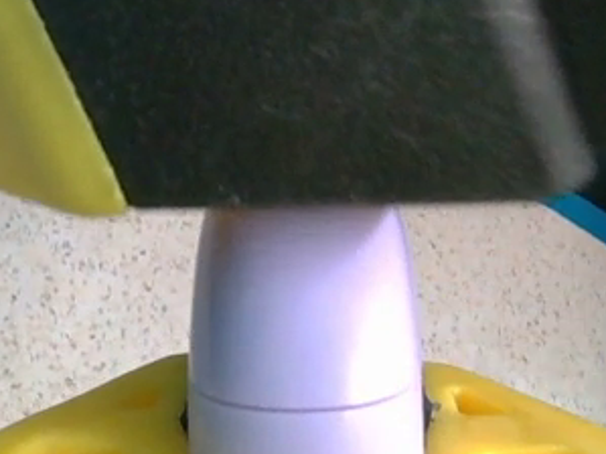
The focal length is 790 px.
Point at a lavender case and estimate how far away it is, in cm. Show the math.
Pixel: (300, 341)
Opposite edges: (189, 406), (422, 406)
Size in the image = 422 − 189 = 233 px
Real size ≈ 2.1 cm
Distance = focal length × real size ÷ size in the image = 790 × 2.1 ÷ 233 = 7.1 cm
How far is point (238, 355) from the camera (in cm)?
6.6
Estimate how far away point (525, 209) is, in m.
0.578
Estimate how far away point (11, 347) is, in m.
0.321
